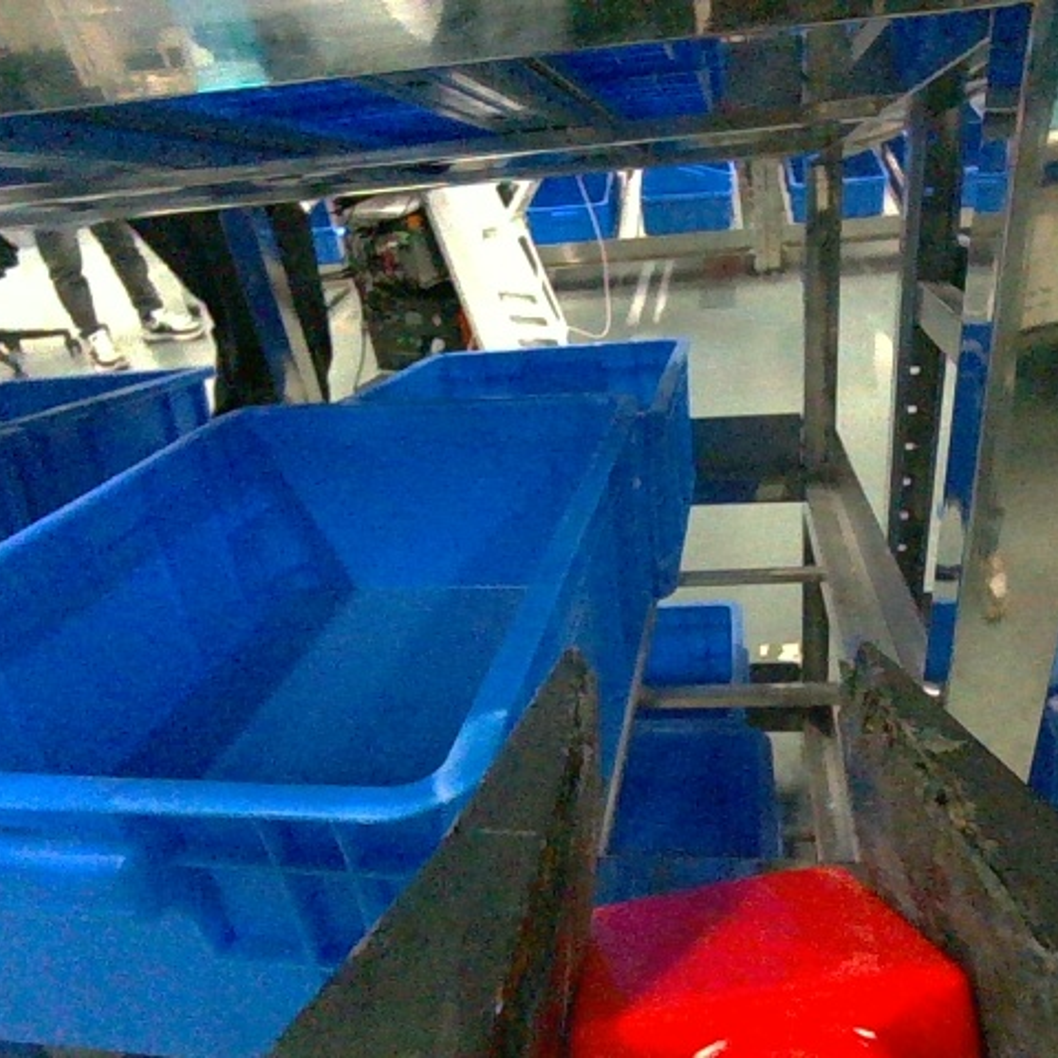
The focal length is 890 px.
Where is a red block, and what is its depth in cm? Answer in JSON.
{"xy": [774, 970], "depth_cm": 7.3}
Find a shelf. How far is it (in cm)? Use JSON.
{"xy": [1006, 441], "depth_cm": 28.0}
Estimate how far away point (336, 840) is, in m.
0.278
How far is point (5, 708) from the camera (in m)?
0.477
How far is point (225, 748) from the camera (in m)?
0.581
